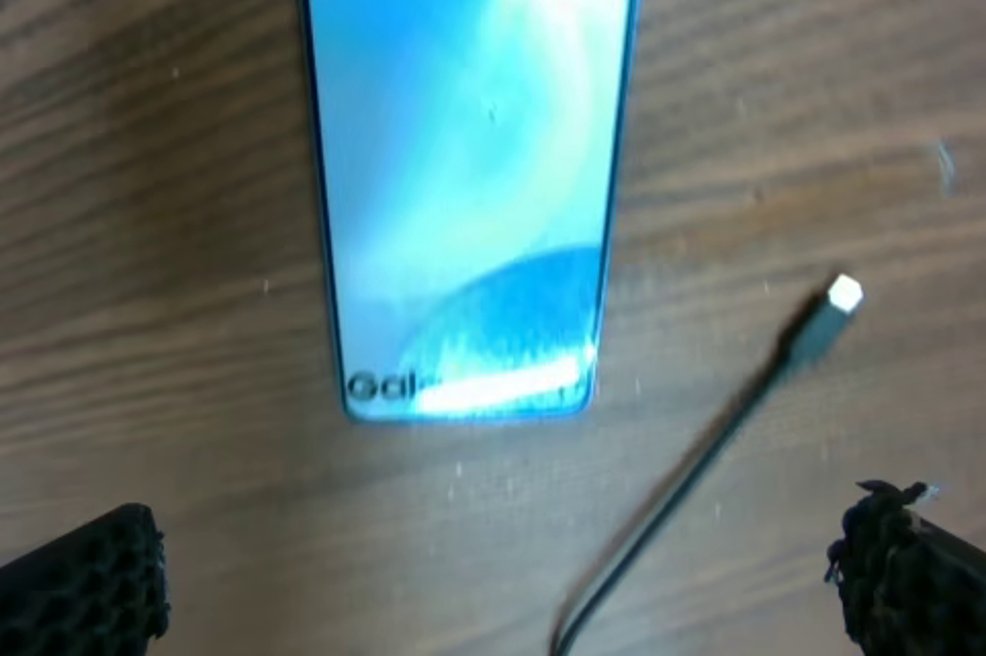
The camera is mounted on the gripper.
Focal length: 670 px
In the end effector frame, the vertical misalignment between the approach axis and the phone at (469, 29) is 0.06 meters up.
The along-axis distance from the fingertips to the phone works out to 0.09 meters.
